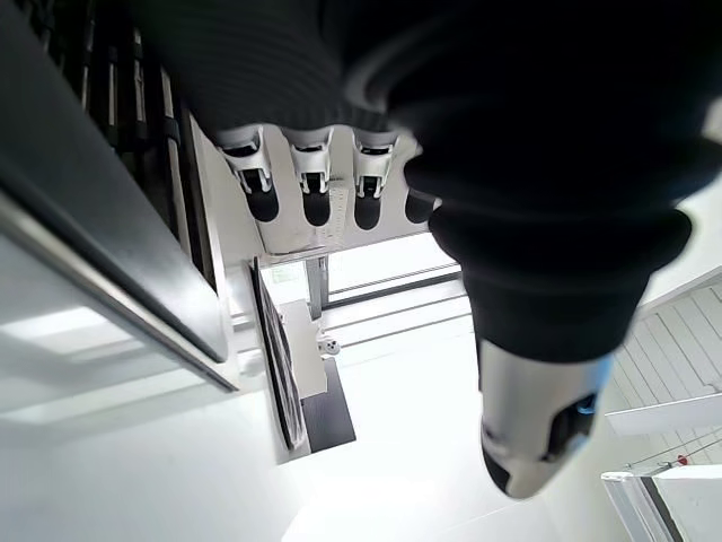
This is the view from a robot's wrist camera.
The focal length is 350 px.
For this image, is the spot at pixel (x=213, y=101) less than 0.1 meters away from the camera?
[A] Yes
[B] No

A

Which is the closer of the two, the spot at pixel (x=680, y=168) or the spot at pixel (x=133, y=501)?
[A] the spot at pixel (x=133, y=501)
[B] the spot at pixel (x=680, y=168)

B

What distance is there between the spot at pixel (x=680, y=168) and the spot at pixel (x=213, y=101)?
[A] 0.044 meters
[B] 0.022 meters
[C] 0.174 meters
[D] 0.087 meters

D

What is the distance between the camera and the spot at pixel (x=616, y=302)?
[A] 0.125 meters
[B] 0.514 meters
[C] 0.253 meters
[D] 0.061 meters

D

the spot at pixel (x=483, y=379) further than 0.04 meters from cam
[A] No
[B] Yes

B

